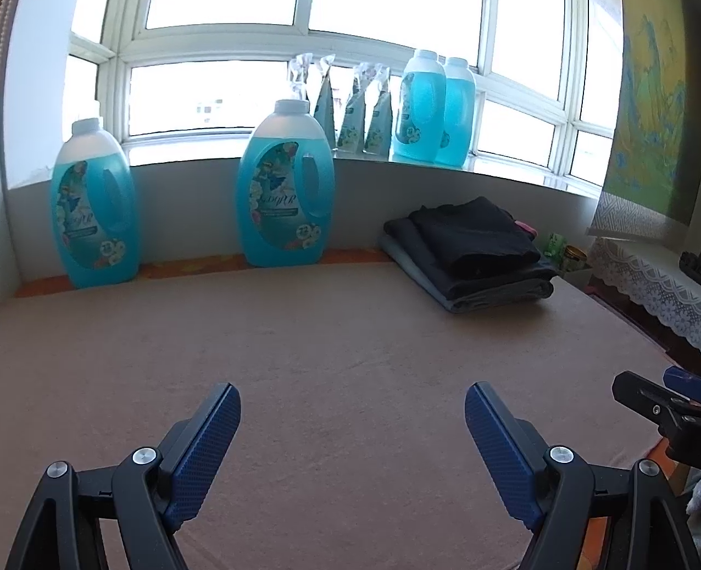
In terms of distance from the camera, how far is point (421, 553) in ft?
0.571

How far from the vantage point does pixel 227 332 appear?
38.7 cm

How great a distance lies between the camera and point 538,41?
4.343 feet

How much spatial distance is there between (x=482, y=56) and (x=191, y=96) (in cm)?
134.2

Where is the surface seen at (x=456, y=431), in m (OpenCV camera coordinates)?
(0.097, 0.134, 0.279)

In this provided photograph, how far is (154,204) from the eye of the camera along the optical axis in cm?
50.9

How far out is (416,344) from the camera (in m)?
0.402

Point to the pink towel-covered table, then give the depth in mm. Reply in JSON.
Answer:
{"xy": [305, 370], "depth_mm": 341}

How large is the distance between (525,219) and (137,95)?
1412mm

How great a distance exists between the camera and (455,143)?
725 mm

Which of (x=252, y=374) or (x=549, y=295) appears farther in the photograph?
(x=549, y=295)

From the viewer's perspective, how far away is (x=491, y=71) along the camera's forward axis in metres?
1.343

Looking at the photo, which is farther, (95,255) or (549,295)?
(549,295)

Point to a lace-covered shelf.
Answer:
[673,299]

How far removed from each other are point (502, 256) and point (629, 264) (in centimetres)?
79.8

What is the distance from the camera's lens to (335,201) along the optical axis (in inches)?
24.49

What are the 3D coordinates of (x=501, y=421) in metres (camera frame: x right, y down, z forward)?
(0.044, 0.040, 0.086)

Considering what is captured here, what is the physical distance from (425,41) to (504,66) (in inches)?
18.90
